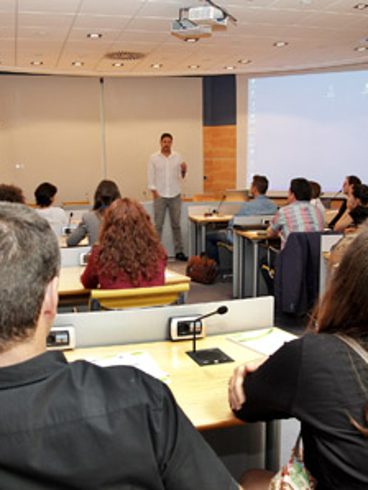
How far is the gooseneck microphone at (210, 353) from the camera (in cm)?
237.7
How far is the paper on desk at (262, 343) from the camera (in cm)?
257.2
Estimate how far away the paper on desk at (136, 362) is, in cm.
228.3
